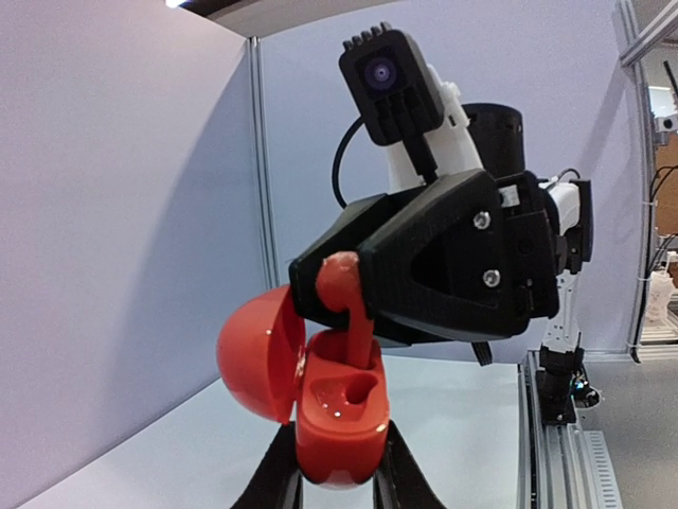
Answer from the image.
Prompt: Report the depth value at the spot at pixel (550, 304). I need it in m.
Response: That's 0.131 m.

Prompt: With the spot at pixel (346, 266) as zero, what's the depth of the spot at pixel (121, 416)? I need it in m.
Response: The spot at pixel (121, 416) is farther by 0.494 m.

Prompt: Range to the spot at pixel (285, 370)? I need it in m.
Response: 0.084 m, roughly.

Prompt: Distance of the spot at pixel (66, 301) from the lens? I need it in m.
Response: The camera is 0.501 m from the spot at pixel (66, 301).

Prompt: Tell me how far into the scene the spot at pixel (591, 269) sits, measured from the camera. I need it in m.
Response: Somewhere near 0.719 m.

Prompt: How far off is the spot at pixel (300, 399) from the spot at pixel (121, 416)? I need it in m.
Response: approx 0.724 m

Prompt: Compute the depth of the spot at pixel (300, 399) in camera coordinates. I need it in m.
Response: Approximately 0.075 m.

